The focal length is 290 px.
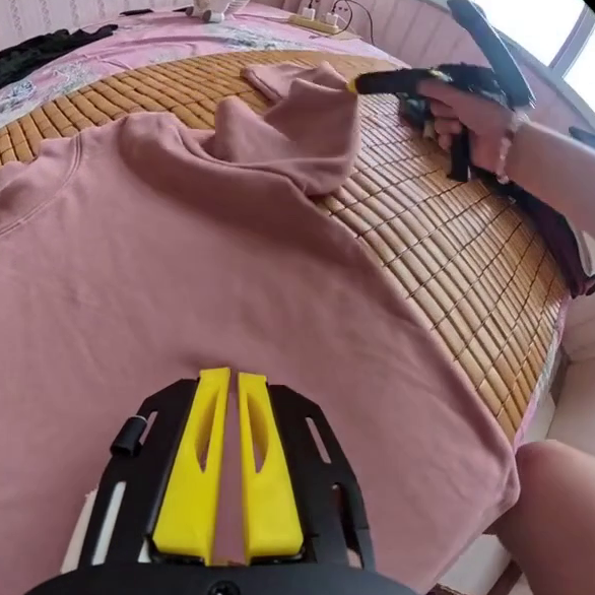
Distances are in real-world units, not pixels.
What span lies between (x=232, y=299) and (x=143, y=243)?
12.8cm

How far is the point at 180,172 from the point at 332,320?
0.267m

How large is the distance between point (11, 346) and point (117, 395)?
0.143 m

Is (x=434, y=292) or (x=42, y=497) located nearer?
(x=42, y=497)

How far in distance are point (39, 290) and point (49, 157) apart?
22.7 centimetres

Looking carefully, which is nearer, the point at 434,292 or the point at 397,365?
the point at 397,365

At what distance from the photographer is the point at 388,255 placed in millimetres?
411

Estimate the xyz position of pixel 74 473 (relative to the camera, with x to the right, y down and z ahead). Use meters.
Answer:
(-0.195, 0.148, 0.166)

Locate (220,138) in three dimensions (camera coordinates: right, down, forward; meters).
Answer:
(-0.095, -0.230, 0.374)

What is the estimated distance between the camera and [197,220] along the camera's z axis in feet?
1.100

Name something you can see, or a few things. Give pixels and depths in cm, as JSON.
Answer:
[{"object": "bamboo mat", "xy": [455, 249], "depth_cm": 47.8}, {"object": "pink shirt", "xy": [151, 278], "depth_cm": 28.2}]

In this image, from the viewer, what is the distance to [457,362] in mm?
364

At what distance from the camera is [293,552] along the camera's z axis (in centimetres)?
4.9

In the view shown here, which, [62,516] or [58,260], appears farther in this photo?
[58,260]

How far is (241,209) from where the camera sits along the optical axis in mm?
349

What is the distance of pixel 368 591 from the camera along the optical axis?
0.037 meters

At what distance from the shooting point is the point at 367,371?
0.302 meters

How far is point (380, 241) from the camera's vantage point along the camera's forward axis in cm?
42.0
